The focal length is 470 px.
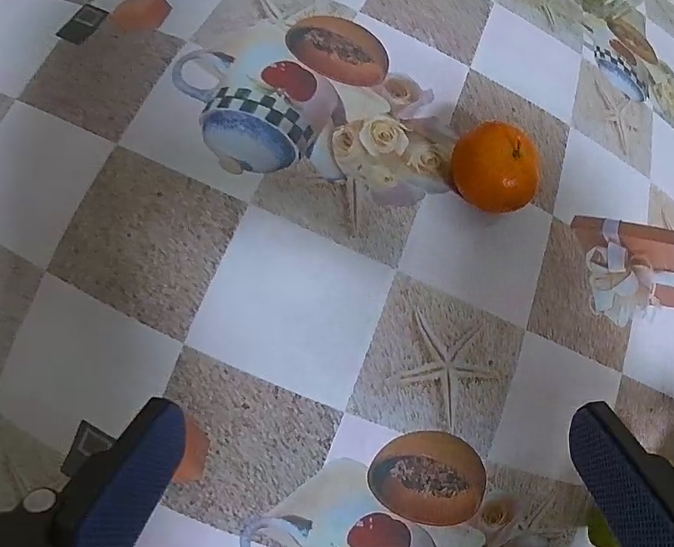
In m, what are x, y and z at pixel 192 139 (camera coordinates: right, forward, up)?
(-0.063, 0.187, 0.057)

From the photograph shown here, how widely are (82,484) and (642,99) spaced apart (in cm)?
35.1

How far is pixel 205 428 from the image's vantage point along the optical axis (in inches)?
6.42

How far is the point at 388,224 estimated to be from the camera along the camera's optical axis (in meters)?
0.196

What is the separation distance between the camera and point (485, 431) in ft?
0.603

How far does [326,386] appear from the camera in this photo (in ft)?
0.577

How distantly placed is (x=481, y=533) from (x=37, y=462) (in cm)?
18.8

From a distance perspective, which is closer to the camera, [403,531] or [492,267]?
[403,531]

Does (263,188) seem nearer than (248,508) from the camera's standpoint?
No

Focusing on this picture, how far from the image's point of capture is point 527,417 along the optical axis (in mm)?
189

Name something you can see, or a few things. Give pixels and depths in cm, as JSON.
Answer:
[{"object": "loose orange", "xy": [495, 176], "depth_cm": 17.9}]

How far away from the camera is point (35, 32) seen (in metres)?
0.181

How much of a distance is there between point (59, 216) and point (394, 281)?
145mm

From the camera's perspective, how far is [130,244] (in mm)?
173

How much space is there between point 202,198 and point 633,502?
177mm

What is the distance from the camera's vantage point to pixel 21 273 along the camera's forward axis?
160 mm

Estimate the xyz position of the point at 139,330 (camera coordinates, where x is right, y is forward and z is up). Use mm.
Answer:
(-76, 166, -22)

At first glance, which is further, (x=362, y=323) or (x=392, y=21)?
(x=392, y=21)
